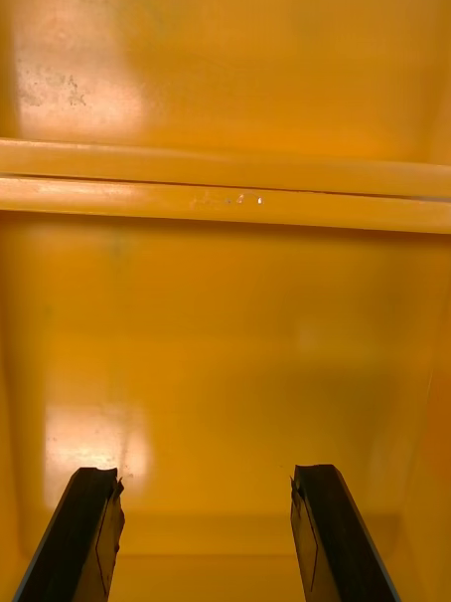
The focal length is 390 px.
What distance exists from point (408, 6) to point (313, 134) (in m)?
0.08

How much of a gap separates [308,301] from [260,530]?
0.19 m

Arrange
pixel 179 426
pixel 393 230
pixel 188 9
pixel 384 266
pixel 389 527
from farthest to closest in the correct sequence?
pixel 389 527 → pixel 179 426 → pixel 384 266 → pixel 188 9 → pixel 393 230

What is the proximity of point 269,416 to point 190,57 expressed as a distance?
237 mm

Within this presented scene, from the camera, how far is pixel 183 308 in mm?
257

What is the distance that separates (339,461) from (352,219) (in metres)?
0.20

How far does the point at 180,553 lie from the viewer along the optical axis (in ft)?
1.02

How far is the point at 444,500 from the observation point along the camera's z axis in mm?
272

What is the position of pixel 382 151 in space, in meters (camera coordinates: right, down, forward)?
(0.096, -0.091, 0.240)

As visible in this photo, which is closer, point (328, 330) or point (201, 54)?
point (201, 54)

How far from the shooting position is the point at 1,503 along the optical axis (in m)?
0.27

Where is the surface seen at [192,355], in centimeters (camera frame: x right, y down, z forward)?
(-2.3, 3.7, 26.6)

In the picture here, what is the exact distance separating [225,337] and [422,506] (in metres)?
0.20

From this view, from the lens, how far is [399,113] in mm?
235

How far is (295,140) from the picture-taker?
0.769 feet

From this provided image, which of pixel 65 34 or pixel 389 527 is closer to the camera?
pixel 65 34

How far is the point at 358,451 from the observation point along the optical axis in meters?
0.30

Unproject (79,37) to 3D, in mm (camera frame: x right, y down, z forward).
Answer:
(-81, -147, 210)

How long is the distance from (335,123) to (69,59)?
15.8cm

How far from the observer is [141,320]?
257 mm

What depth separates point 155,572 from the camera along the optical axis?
300 mm

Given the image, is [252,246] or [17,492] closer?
[252,246]

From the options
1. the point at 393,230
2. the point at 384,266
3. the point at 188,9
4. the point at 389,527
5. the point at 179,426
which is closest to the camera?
the point at 393,230
